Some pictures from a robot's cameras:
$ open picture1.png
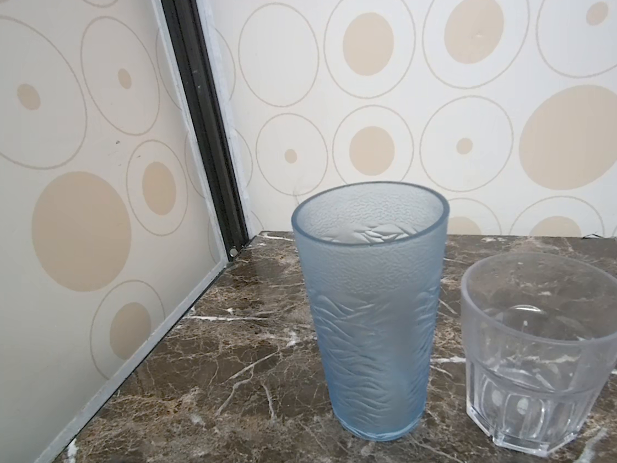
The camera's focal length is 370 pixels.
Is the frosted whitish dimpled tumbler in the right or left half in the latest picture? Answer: Right.
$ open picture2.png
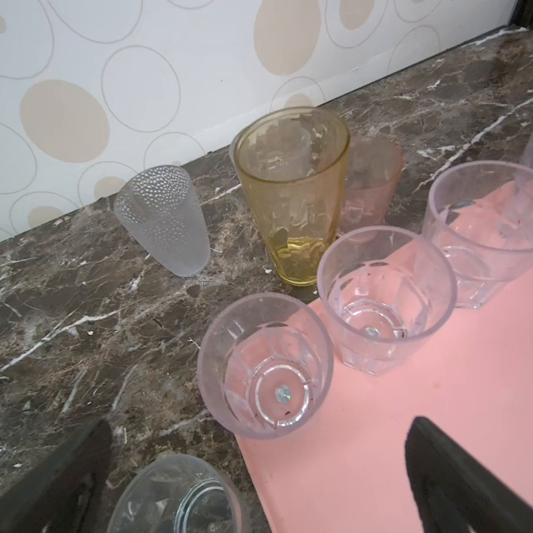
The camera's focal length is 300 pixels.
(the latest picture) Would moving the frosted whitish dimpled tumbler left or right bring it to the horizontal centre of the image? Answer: Right.
